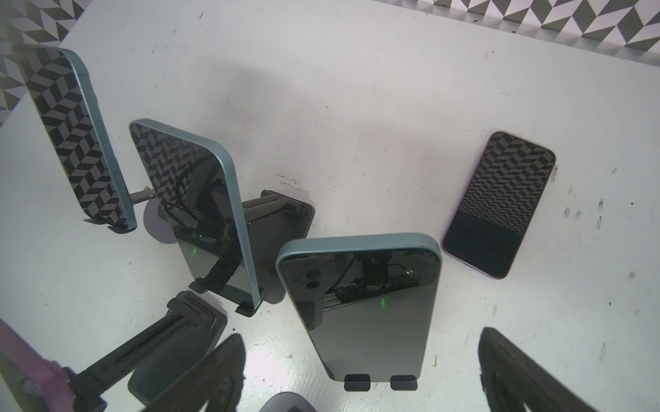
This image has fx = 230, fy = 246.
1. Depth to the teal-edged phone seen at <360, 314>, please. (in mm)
120 millimetres
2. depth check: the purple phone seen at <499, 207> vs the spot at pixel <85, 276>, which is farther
the spot at pixel <85, 276>
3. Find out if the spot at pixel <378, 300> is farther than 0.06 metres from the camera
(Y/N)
Y
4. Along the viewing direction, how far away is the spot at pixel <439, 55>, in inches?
12.2 inches
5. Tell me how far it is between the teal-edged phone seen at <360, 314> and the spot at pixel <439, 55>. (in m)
0.335 metres
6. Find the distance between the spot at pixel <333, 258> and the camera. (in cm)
9.5 centimetres
